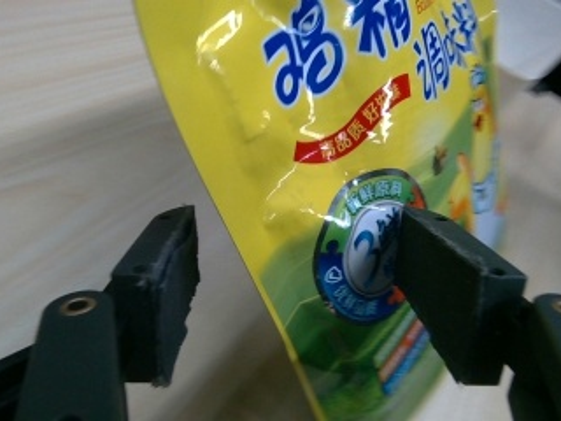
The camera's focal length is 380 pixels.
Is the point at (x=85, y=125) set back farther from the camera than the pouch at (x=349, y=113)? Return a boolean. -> true
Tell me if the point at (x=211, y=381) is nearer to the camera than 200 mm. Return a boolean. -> true
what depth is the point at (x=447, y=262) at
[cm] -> approx. 8.2 cm
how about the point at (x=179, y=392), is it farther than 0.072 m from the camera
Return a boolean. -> true
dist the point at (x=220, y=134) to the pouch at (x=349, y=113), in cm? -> approx. 3.1 cm
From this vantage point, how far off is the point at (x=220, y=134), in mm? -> approx. 91 mm
